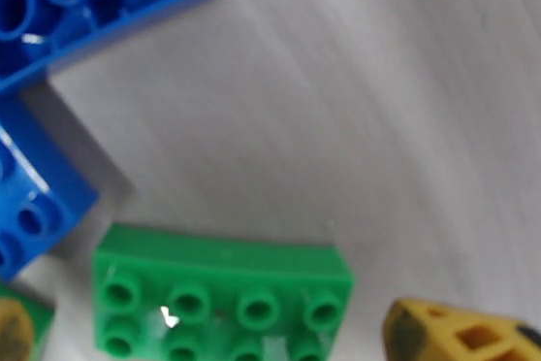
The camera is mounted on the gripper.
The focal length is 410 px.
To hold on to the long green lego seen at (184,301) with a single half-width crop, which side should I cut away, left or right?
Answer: Right.
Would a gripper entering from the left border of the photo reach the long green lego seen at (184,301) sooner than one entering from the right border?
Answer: Yes.
